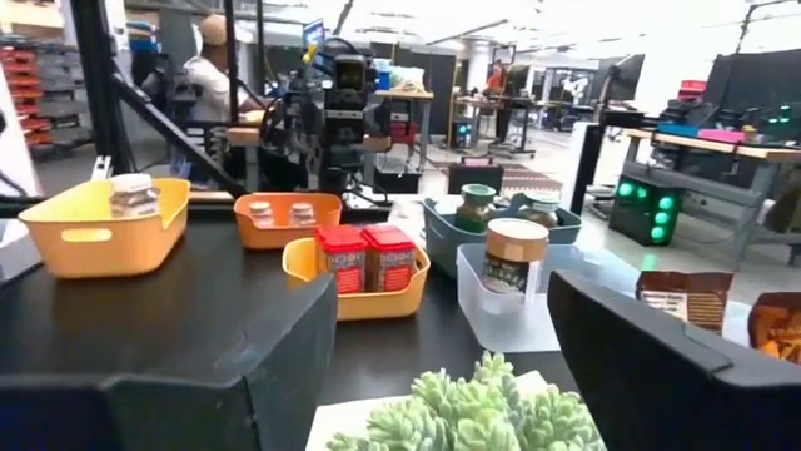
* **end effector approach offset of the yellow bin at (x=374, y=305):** 27cm
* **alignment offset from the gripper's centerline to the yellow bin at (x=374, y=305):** left by 4cm and down by 17cm
